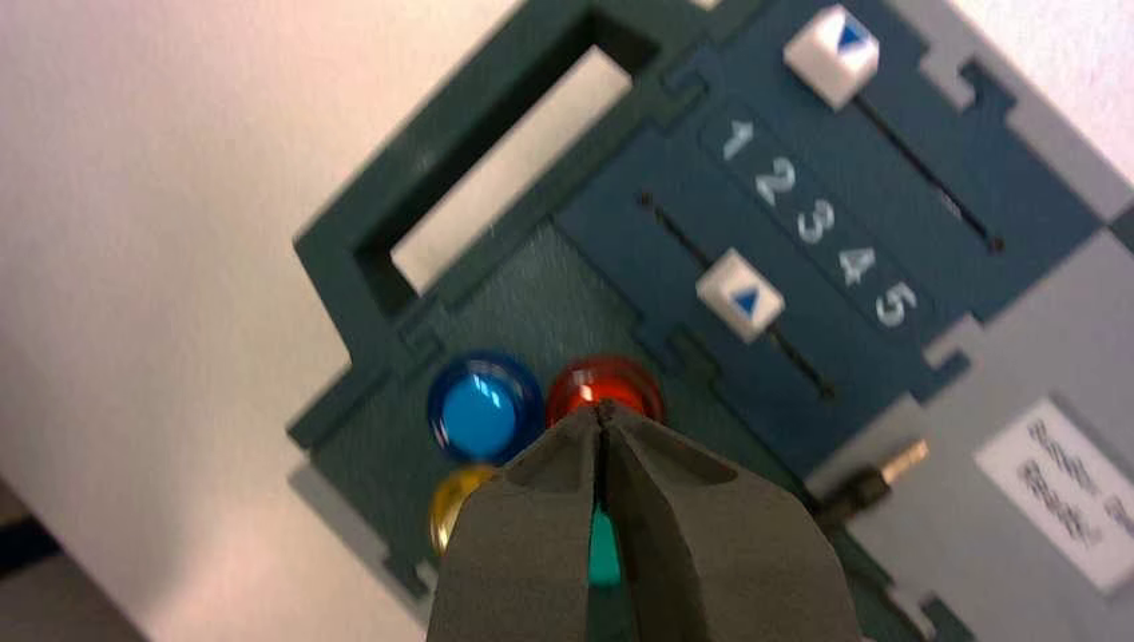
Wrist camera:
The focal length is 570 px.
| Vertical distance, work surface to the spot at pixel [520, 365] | 8.8 cm |
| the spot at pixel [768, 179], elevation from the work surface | 8.7 cm |
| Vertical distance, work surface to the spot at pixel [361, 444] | 8.7 cm |
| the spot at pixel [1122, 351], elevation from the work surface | 8.4 cm |
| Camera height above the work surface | 24.0 cm |
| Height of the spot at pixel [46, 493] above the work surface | 0.0 cm |
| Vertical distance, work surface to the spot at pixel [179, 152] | 0.0 cm |
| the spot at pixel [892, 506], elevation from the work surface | 8.5 cm |
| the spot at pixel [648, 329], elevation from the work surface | 8.7 cm |
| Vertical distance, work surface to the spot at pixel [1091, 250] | 8.5 cm |
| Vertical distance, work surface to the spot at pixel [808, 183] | 8.7 cm |
